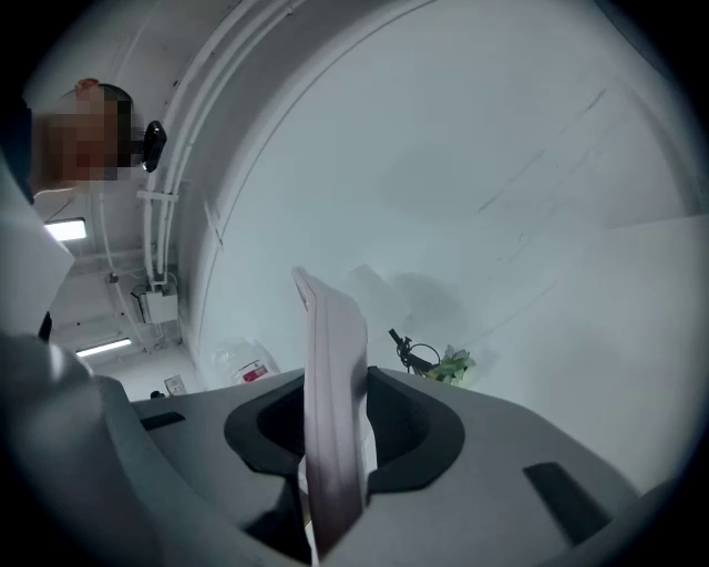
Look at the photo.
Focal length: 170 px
Operator: What's the camera's distance to point [211, 320]? (in millimeters) No need to be exact. Write numbers in words.
Robot: one thousand four hundred thirty-eight millimetres
Operator: What's the distance to point [414, 341] from the camera position? (in millimeters) No need to be exact. Write numbers in words.
Robot: five hundred eleven millimetres
Operator: When you look at this picture and think about how far things are from the camera, which would you say is nearer, point [388, 257] or point [445, 239]?
Robot: point [445, 239]
Operator: whether point [256, 208] is farther from the viewer than point [427, 284]
Robot: yes
Operator: Camera distance of point [475, 246]? (in millimeters) No need to be exact. Write numbers in words.
Robot: three hundred ninety-eight millimetres
Operator: How much is the distance from point [475, 246] to point [211, 320]? (in millimeters) No need to be exact. Write numbers in words.
Robot: two thousand one hundred seventy-eight millimetres
